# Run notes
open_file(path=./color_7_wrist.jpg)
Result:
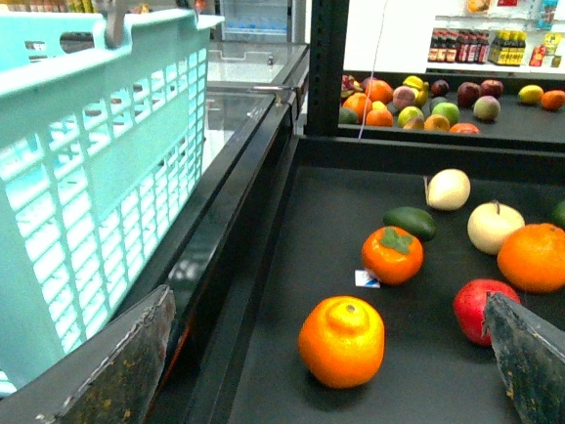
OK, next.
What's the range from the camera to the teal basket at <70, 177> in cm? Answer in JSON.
{"value_cm": 21.5}
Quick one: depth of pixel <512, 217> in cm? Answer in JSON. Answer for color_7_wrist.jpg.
{"value_cm": 63.3}
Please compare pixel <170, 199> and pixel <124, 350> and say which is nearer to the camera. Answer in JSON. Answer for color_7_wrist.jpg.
{"value": "pixel <124, 350>"}
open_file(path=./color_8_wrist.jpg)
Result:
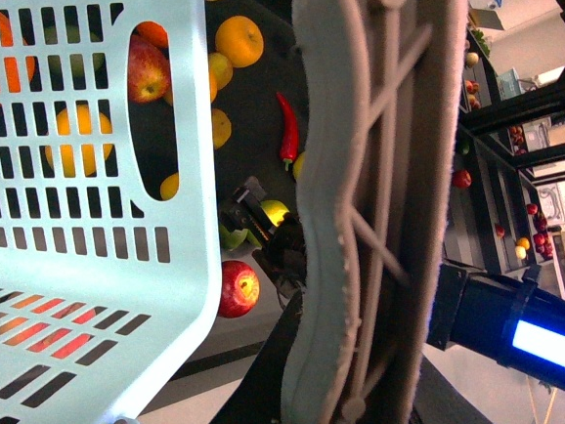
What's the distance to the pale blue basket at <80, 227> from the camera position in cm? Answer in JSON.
{"value_cm": 26.0}
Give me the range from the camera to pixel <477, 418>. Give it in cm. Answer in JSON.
{"value_cm": 6.3}
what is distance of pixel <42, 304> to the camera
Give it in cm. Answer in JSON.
{"value_cm": 24.5}
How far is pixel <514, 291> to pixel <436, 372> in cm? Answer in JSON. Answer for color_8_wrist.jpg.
{"value_cm": 24.2}
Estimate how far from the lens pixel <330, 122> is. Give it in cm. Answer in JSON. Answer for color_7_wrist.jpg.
{"value_cm": 129.4}
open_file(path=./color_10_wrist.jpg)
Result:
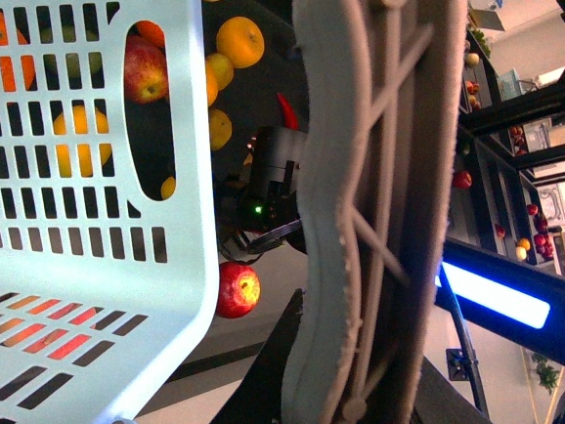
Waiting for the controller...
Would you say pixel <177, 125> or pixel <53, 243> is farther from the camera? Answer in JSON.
{"value": "pixel <53, 243>"}
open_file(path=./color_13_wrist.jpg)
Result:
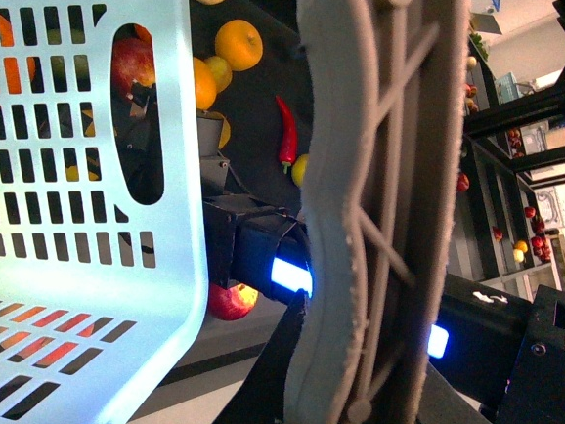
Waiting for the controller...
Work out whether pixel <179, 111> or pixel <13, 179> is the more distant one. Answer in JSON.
{"value": "pixel <13, 179>"}
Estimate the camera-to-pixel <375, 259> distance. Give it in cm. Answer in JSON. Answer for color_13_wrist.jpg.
{"value_cm": 6.4}
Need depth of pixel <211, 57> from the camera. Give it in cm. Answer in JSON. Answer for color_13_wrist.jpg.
{"value_cm": 63.7}
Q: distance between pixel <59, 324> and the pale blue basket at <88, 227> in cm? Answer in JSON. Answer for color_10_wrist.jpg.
{"value_cm": 6.1}
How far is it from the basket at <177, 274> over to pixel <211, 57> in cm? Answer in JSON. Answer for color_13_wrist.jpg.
{"value_cm": 50.0}
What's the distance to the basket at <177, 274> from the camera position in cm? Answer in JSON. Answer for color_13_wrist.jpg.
{"value_cm": 23.0}
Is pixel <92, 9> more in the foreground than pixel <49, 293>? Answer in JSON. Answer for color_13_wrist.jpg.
{"value": true}
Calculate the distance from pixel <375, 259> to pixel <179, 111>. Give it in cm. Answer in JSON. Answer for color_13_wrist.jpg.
{"value_cm": 17.6}
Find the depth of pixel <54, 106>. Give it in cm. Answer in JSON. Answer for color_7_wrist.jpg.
{"value_cm": 18.8}
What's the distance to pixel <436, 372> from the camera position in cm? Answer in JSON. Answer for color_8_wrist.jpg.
{"value_cm": 7.4}
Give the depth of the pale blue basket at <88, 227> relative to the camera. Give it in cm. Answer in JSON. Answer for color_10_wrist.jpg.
{"value_cm": 25.0}
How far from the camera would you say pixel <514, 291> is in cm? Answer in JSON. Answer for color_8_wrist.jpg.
{"value_cm": 27.2}
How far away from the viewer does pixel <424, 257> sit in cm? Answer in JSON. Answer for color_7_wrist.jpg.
{"value_cm": 65.3}
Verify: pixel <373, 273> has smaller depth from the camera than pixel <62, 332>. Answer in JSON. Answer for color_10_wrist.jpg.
{"value": true}
